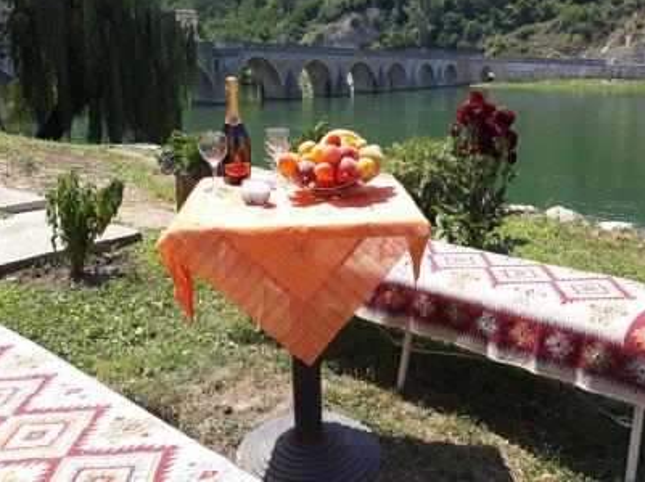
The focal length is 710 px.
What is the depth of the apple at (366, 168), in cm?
258.4
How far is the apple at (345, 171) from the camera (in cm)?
253.3
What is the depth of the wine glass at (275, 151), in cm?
312.7
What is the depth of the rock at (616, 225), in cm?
700.4
